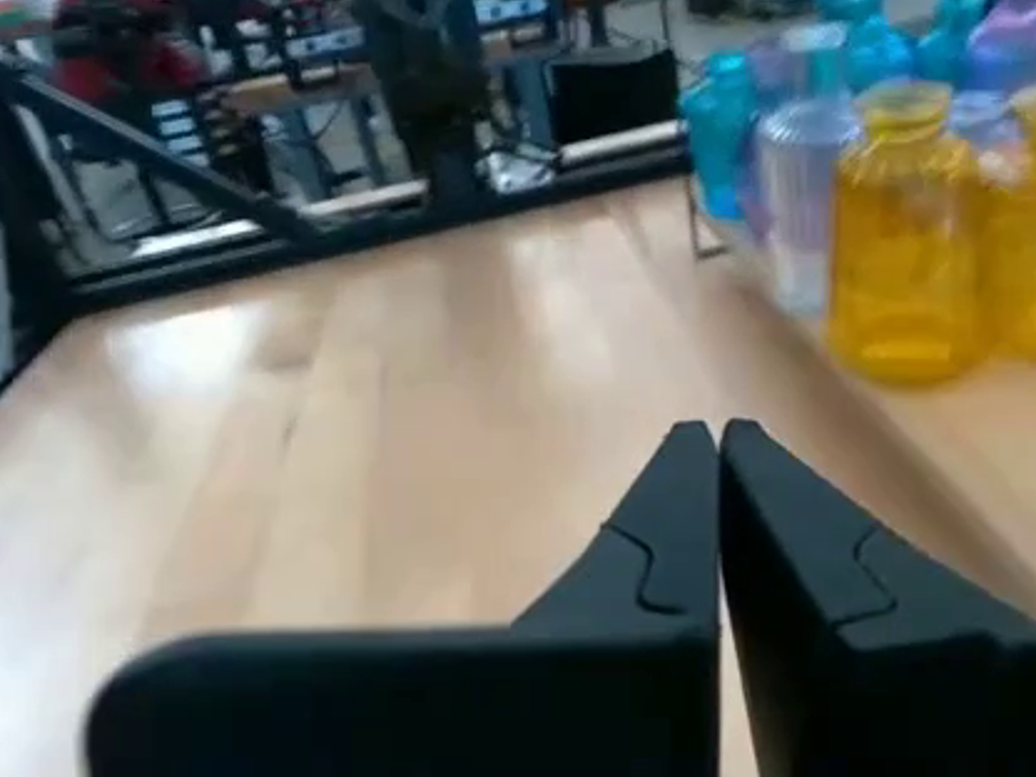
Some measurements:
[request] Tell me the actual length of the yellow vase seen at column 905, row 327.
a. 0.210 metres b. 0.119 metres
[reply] b
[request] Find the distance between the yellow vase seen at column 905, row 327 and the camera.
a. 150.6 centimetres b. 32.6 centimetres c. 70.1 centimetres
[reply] b
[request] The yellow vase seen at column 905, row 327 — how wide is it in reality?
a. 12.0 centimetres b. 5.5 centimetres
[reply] b
